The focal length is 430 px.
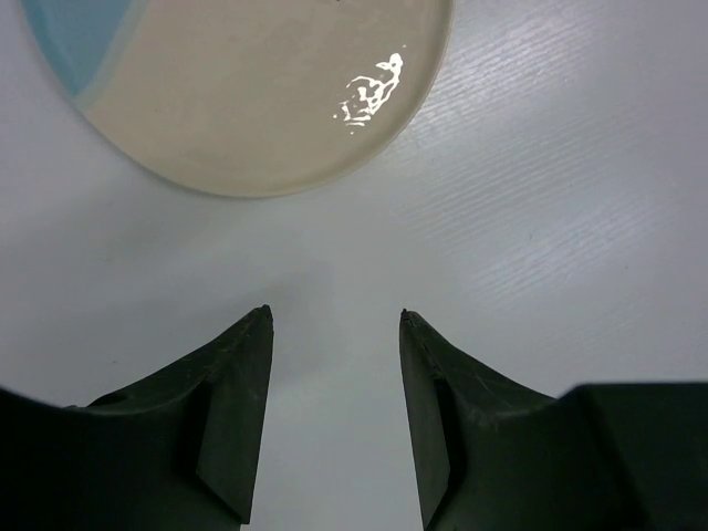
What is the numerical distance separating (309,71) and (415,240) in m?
0.110

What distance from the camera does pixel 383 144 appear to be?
0.776 feet

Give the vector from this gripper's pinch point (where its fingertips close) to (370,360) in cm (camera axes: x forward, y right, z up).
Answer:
(12.4, 1.4, -4.1)

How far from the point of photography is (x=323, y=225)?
24.9cm

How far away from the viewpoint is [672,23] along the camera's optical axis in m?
0.242

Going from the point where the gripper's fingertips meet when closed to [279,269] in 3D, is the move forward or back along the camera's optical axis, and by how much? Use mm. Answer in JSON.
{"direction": "forward", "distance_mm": 104}

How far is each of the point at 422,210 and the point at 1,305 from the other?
244mm

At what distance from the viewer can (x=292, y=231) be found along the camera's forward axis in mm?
248

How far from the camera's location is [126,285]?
24.6 cm

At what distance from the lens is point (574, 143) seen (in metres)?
0.253

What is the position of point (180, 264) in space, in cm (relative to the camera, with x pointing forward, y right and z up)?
(24.6, -10.1, 0.1)

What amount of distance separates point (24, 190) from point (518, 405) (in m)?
0.264

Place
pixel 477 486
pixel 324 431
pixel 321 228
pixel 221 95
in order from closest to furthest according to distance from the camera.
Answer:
pixel 477 486 → pixel 221 95 → pixel 321 228 → pixel 324 431

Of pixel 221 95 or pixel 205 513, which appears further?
pixel 221 95

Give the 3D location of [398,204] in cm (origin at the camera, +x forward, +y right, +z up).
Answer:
(25.1, 2.3, 3.6)

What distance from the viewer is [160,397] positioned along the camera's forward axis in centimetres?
7.4

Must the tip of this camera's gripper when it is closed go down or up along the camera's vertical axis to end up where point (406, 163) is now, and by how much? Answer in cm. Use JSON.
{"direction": "up", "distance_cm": 7.7}

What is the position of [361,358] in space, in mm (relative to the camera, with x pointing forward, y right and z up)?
(272, 2, -58)

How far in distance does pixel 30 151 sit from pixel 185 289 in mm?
105

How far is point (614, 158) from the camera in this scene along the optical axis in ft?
0.848

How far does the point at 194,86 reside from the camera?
22.0 centimetres

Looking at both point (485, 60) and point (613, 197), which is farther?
point (613, 197)

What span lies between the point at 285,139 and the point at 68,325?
6.50 inches

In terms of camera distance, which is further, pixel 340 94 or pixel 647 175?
pixel 647 175

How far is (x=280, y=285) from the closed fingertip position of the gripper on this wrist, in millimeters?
114

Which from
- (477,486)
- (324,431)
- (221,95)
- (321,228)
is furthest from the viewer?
(324,431)

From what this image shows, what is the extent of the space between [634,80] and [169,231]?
0.916ft
